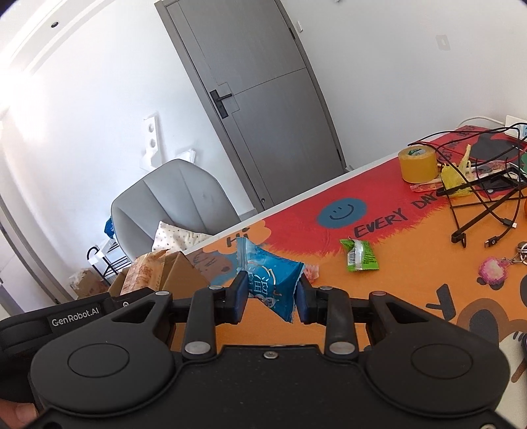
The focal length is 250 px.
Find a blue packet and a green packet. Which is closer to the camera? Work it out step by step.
Blue packet: at (273, 276), depth ≈ 12.9 cm
Green packet: at (361, 258), depth ≈ 30.4 cm
Depths: 12.9 < 30.4
Closer: blue packet
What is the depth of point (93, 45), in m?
1.231
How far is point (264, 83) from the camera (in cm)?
167.1
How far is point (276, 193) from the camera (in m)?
2.092
